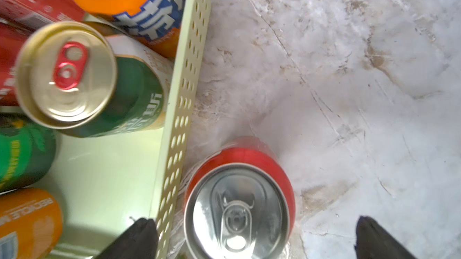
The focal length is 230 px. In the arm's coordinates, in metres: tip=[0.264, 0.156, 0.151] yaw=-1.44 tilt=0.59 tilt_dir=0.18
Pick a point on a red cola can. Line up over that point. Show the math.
Red cola can: pixel (241, 199)
Going straight down, the gripper lands at: (259, 206)
Offset right in the image ≈ -0.010 m
Offset up in the image ≈ 0.003 m
Image right, in the arm's axes = (cos(yaw), sin(yaw)) = (cos(-1.44), sin(-1.44)) = (0.130, -0.991)
Image up, in the arm's axes = (-sin(yaw), cos(yaw)) = (0.991, 0.130)
Move = offset right · image right + offset up · image up = -0.010 · (0.130, -0.991) + 0.003 · (0.991, 0.130) = (0.002, 0.010) m
Target = tip + move = (0.264, 0.156) + (0.002, 0.010) = (0.266, 0.166) m
Distance to move = √(0.002² + 0.010²) = 0.010 m
Lined up already (within 0.02 m)? 0.010 < 0.02, so yes
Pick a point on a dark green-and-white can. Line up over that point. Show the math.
Dark green-and-white can: pixel (93, 81)
Going straight down, the gripper lands at: (259, 206)
Offset right in the image ≈ -0.089 m
Offset up in the image ≈ 0.060 m
Image right, in the arm's axes = (cos(yaw), sin(yaw)) = (cos(-1.44), sin(-1.44)) = (0.130, -0.991)
Image up, in the arm's axes = (-sin(yaw), cos(yaw)) = (0.991, 0.130)
Move = offset right · image right + offset up · image up = -0.089 · (0.130, -0.991) + 0.060 · (0.991, 0.130) = (0.048, 0.096) m
Target = tip + move = (0.264, 0.156) + (0.048, 0.096) = (0.312, 0.252) m
Distance to move = √(0.048² + 0.096²) = 0.107 m
Lined up already (within 0.02 m)? 0.107 ≥ 0.02, so no
